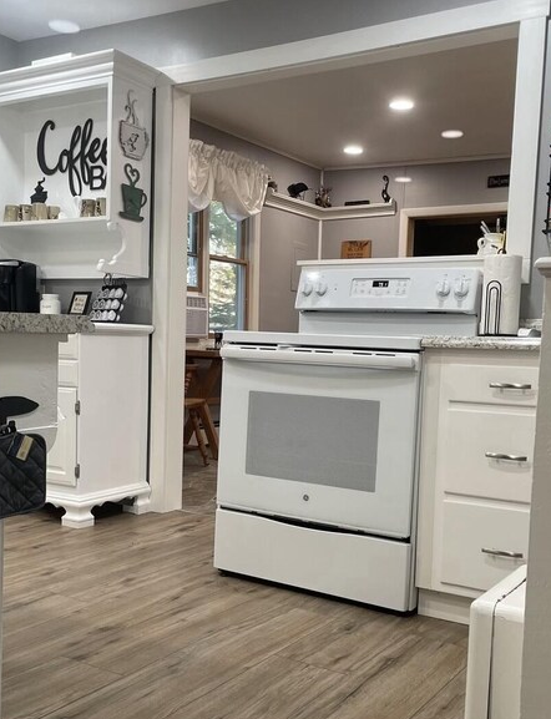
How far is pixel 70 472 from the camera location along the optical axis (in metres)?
3.69

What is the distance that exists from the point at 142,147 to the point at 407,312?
1595mm

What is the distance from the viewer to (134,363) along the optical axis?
3.99m

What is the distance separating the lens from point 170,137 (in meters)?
4.06

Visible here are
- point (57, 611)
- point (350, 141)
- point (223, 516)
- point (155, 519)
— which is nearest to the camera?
point (57, 611)

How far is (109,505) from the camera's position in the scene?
4085mm

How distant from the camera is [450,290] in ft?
10.2

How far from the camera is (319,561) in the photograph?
2.77 meters

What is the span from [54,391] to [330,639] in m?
1.18

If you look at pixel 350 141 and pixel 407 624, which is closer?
pixel 407 624

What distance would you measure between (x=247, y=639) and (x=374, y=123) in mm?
5068

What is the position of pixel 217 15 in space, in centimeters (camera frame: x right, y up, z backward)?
(-27, 156, -390)

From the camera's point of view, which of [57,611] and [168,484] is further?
[168,484]

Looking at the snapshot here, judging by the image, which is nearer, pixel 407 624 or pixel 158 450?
pixel 407 624

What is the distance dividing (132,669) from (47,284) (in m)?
2.72

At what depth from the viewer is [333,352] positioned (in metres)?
2.75

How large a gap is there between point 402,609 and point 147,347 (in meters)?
1.98

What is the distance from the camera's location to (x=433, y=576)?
2.64 m

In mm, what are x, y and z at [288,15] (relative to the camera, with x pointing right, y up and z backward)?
(54, 1482, -3716)

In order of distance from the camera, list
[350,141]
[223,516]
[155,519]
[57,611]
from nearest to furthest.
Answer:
[57,611] < [223,516] < [155,519] < [350,141]

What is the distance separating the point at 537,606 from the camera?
1.63 m

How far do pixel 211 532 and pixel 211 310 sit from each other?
11.8 ft

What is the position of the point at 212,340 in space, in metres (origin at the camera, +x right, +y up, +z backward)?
(-0.51, 0.15, -6.74)
